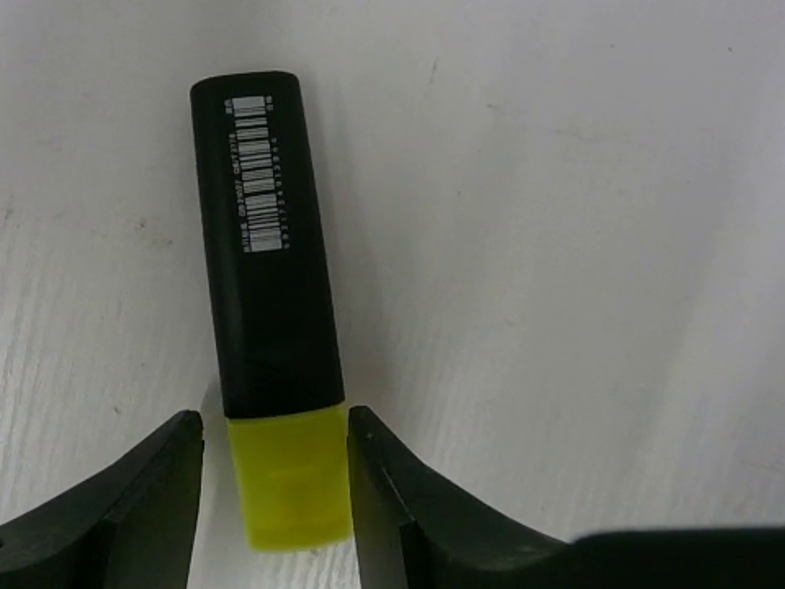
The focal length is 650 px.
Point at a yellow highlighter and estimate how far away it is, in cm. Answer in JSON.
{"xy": [259, 208], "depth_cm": 13.7}
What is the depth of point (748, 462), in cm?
16.4
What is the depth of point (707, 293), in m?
0.157
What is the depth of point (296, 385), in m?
0.139
